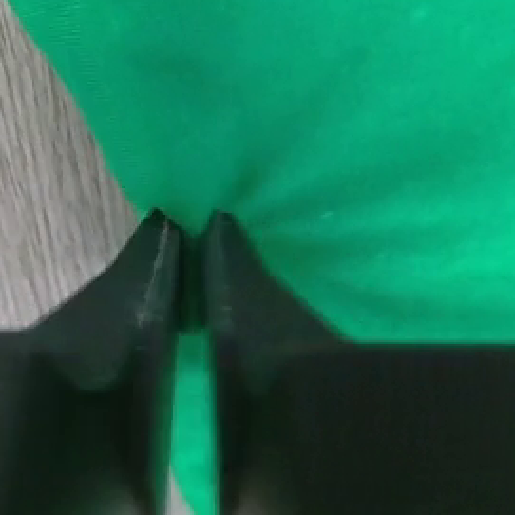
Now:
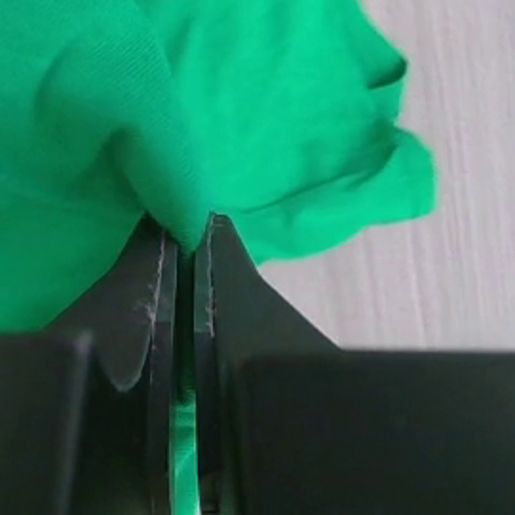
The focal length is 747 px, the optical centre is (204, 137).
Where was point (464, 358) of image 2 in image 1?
on the gripper
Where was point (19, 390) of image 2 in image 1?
on the gripper
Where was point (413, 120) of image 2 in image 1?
out of view
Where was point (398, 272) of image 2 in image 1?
out of view
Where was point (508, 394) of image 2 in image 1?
on the gripper
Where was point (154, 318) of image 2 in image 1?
on the gripper
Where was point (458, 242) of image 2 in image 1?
out of view
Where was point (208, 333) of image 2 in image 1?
on the gripper
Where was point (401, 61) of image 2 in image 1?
out of view
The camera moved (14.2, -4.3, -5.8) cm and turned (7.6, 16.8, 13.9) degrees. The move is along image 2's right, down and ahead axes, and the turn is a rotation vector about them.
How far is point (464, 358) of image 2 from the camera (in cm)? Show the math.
In image 1: it moves with the camera, so can't triangulate
Depth ≈ 3.4 cm
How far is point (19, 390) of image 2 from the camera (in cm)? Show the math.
In image 1: it moves with the camera, so can't triangulate
Depth ≈ 3.3 cm
